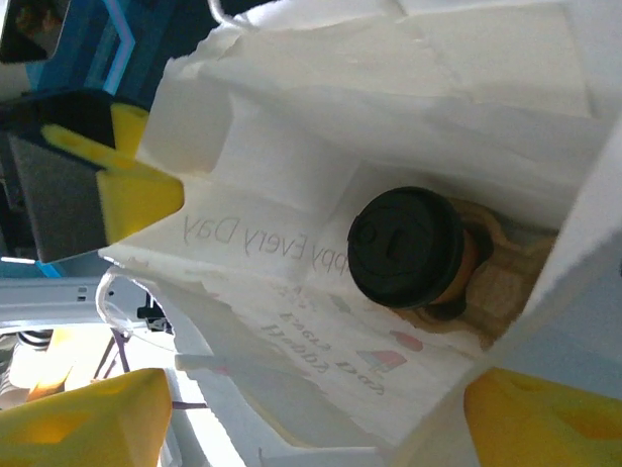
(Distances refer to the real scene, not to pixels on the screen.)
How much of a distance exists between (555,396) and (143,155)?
190mm

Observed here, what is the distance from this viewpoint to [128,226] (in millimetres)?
174

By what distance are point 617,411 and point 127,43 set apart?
69.1 centimetres

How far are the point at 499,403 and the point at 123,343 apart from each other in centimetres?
69.6

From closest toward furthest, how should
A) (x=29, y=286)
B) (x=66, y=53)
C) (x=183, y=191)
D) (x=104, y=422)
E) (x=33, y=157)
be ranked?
(x=104, y=422) < (x=33, y=157) < (x=183, y=191) < (x=29, y=286) < (x=66, y=53)

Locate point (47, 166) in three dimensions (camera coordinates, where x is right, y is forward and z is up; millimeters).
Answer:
(-106, 159, 27)

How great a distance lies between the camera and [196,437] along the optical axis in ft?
1.847

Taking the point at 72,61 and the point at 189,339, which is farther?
the point at 72,61

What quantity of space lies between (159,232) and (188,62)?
84 millimetres

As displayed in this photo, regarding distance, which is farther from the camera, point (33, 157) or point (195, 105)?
point (195, 105)

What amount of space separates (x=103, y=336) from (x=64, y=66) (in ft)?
1.372

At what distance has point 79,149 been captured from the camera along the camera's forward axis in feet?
0.551

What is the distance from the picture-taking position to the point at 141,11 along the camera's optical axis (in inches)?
22.78

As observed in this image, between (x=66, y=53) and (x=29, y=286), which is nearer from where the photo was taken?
(x=29, y=286)

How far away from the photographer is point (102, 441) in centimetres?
6.5

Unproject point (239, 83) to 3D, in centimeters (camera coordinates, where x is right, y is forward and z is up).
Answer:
(-3.6, 20.1, 7.6)

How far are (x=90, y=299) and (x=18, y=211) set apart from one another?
11.21 inches

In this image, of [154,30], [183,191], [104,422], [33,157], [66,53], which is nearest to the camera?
[104,422]

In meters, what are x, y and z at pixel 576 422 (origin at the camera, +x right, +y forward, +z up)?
(0.047, 0.068, -0.033)

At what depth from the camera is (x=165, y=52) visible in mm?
620

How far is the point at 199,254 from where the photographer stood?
19.9 centimetres

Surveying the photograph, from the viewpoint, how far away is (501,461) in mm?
76

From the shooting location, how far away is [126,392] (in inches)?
3.01
